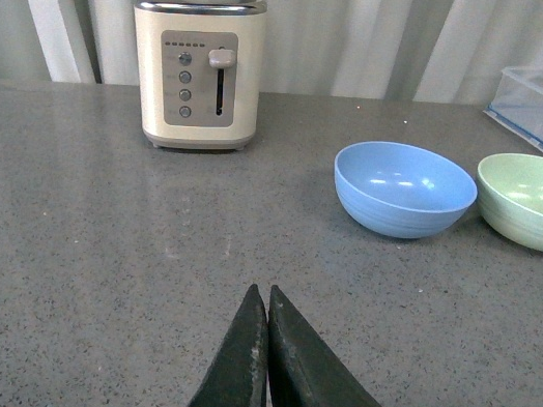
Grasp planning: width of the blue bowl at (402, 191), in centimeters?
Answer:
13.0
Not the pixel distance, the real one: how far is the green bowl at (513, 180) from the blue bowl at (402, 191), in centimeters?
Answer:
13.0
